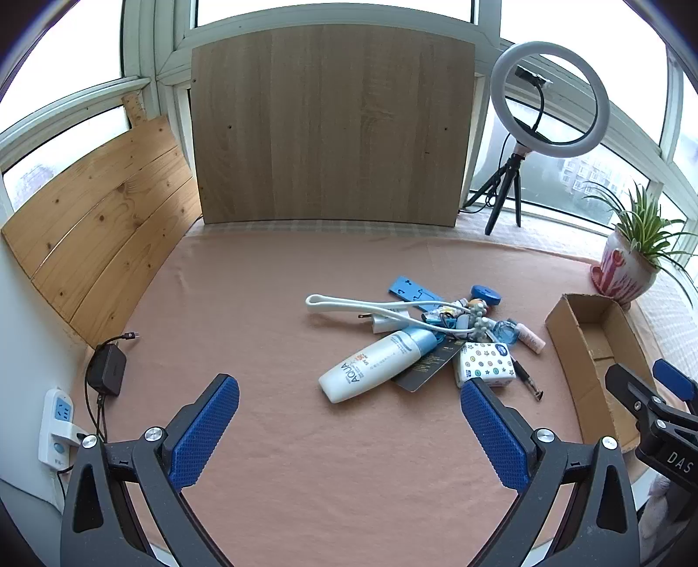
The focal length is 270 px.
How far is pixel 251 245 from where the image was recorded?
46.3 cm

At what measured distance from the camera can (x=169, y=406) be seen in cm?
25.3

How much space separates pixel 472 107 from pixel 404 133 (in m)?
0.154

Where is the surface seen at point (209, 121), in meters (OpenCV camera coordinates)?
(-0.276, -0.346, 0.387)

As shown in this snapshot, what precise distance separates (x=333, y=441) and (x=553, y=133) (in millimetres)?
700

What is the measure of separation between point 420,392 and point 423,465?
85 mm

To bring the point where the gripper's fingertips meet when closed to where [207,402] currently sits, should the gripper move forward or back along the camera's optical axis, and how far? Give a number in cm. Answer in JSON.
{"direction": "back", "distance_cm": 4.9}

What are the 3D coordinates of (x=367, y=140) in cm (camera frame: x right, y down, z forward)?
(3.1, -28.9, 43.2)

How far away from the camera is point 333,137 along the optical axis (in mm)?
428

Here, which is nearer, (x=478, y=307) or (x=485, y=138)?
(x=478, y=307)

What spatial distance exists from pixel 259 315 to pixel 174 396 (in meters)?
0.162

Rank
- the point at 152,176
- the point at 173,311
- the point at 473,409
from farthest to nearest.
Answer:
1. the point at 152,176
2. the point at 173,311
3. the point at 473,409

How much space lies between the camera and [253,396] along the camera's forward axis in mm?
276

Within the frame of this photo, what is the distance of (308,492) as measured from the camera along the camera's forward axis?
209 mm

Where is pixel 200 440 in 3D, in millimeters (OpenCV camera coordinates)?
(-50, 48, 71)

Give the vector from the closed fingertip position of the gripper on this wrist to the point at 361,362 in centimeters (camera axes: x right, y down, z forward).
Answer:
(1.2, 3.5, 15.5)

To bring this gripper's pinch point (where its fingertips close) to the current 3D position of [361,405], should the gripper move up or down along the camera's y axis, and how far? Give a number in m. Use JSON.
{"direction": "down", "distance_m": 0.082}

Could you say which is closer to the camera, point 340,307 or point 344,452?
point 344,452

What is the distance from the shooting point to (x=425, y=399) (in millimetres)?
282

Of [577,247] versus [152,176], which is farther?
[577,247]

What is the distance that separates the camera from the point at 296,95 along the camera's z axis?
1.233ft

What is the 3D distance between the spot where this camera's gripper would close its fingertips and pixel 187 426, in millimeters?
82

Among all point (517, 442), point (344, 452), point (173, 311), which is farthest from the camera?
point (173, 311)

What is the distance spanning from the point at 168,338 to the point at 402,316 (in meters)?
0.325

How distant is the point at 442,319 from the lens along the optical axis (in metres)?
0.325

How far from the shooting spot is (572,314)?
0.940 ft

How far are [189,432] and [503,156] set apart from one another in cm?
72.6
